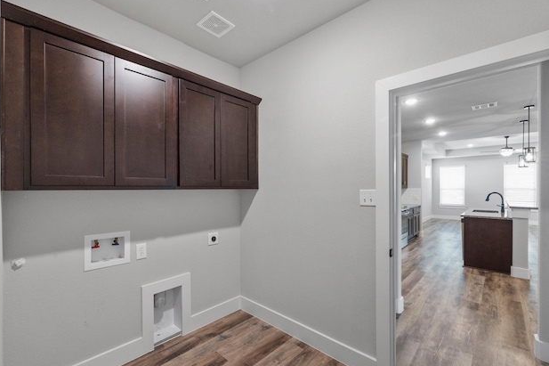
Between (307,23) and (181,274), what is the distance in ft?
7.85

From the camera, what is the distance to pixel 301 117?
2252mm

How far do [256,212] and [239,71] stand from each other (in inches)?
61.7

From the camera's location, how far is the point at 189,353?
204cm

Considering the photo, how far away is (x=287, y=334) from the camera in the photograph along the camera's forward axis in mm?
2319

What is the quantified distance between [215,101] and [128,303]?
70.2 inches

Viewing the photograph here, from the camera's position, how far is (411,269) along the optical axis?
4.24 m

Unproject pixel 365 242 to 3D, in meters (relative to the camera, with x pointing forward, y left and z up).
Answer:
(1.87, -0.66, -0.44)

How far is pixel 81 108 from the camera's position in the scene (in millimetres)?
1545

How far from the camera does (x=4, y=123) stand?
4.20ft

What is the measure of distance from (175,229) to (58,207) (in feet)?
2.78

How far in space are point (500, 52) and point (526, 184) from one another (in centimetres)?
1017

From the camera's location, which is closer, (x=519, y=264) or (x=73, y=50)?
(x=73, y=50)

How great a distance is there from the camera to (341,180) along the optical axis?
200cm

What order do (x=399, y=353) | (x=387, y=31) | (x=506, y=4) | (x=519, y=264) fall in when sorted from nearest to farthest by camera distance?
(x=506, y=4) → (x=387, y=31) → (x=399, y=353) → (x=519, y=264)

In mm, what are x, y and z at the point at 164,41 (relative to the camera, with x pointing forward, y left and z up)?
(2218, 962, 1231)

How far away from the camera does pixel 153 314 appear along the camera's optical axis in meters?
2.12

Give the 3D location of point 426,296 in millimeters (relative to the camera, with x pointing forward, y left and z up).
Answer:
(3221, -1917, -1426)

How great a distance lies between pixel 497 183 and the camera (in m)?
9.01

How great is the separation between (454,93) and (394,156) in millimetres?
2445

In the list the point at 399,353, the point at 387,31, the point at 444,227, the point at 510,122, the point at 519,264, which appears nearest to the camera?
the point at 387,31

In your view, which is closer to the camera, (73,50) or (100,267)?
(73,50)

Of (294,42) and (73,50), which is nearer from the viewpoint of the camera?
(73,50)
